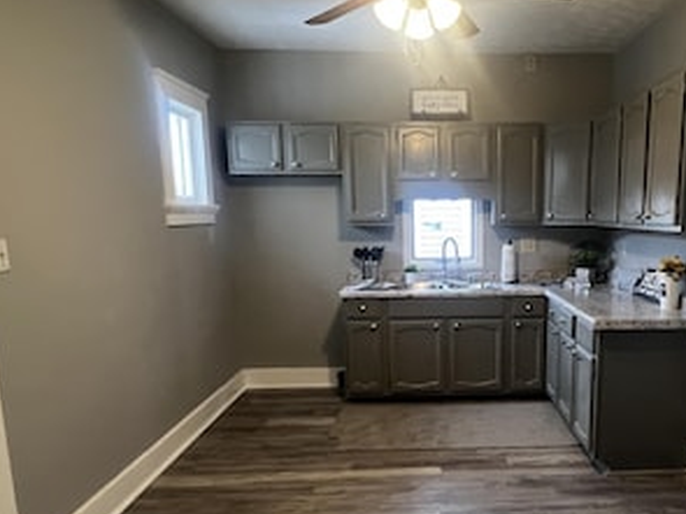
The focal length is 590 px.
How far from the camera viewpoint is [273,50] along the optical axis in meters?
5.00

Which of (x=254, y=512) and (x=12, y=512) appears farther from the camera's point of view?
(x=254, y=512)

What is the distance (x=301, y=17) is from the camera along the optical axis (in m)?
4.15

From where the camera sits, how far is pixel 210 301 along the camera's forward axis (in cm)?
464

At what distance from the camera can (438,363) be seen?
4.44 meters

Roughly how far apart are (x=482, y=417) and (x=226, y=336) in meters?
2.14

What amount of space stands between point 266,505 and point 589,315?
6.59 ft

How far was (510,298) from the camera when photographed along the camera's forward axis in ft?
14.2

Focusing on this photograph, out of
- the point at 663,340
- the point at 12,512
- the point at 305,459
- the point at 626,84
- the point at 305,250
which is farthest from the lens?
the point at 305,250

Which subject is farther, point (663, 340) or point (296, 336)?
point (296, 336)

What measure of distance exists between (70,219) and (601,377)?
2701 millimetres

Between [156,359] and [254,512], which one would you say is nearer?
[254,512]

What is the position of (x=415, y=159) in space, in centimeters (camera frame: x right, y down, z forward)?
(61, -74, 468)

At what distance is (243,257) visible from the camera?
5173 mm

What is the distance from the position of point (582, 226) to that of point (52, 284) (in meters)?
3.61

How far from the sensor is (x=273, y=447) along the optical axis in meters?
3.79

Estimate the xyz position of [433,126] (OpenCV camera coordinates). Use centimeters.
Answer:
(75, -98, 464)

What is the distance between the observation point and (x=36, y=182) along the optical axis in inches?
107

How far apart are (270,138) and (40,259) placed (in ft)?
8.07

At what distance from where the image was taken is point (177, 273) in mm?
4090

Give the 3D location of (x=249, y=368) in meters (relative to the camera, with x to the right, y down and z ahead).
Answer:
(-0.73, 0.98, 5.18)

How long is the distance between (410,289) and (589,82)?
2218 mm

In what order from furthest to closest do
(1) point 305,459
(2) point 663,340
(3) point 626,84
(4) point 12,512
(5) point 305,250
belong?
(5) point 305,250 > (3) point 626,84 > (1) point 305,459 > (2) point 663,340 > (4) point 12,512
